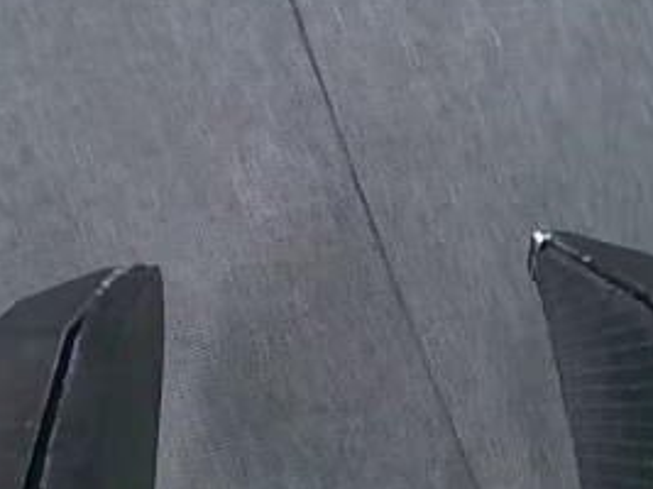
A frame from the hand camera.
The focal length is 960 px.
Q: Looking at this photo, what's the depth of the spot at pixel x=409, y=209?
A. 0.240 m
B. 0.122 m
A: B
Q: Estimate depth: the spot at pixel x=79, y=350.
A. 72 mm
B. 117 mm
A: A
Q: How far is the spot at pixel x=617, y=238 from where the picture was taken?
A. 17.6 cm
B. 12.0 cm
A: B
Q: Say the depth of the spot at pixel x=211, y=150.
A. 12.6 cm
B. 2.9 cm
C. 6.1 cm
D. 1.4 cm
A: A
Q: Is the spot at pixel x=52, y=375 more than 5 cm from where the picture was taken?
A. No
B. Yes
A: B
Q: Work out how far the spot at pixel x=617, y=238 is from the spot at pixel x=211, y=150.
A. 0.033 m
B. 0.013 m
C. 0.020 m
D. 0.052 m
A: D
